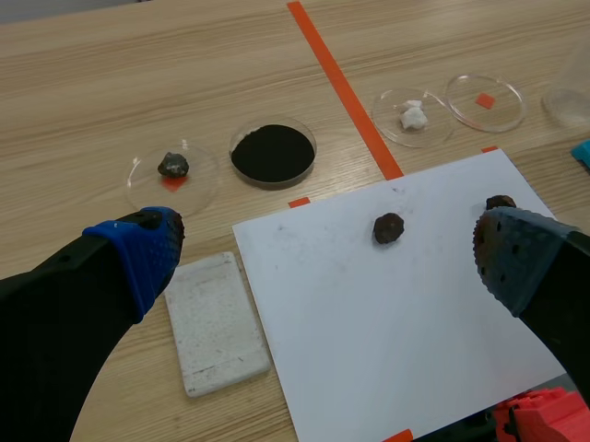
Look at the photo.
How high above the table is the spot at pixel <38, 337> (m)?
0.23 m

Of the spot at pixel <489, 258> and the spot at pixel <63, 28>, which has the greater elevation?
The spot at pixel <489, 258>

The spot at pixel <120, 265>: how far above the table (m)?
0.21 m

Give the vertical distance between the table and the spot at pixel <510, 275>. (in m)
0.21 m

